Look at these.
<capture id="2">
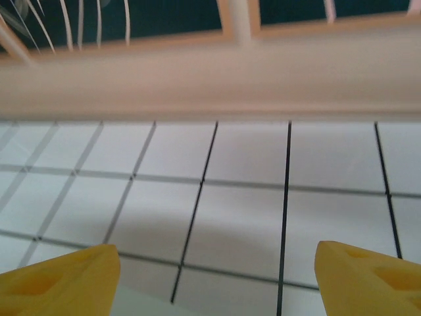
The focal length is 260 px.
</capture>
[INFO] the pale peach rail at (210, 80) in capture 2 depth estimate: 36 centimetres
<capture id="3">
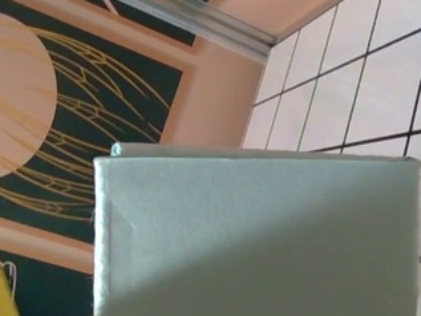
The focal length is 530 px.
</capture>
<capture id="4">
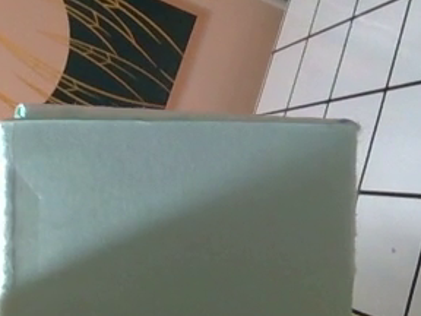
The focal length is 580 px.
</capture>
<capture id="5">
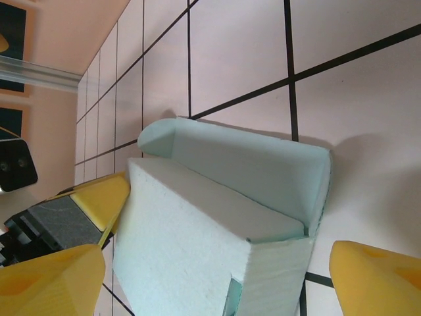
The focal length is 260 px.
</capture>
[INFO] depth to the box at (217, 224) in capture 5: 12 centimetres
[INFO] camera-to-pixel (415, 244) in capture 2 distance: 23 centimetres
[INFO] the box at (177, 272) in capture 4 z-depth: 7 centimetres
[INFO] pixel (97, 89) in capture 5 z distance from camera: 48 centimetres
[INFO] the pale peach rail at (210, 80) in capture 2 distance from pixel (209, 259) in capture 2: 23 centimetres
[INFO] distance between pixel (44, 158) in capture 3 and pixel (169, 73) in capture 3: 24 centimetres
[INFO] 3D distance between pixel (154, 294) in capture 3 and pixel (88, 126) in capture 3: 78 centimetres
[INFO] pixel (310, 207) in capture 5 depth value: 13 centimetres
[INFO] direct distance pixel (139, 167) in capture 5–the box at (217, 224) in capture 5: 10 centimetres
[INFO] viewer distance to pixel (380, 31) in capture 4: 59 centimetres
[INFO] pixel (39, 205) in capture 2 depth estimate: 36 centimetres
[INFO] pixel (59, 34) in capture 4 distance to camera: 82 centimetres
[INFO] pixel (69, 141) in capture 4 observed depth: 6 centimetres
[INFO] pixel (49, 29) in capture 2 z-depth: 35 centimetres
